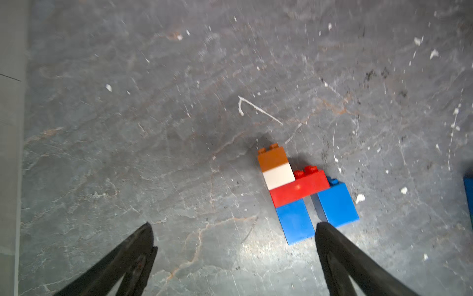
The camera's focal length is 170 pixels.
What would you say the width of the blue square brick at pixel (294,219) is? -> Somewhere near 1.2 inches.
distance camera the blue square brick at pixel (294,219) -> Somewhere near 7.0 inches.
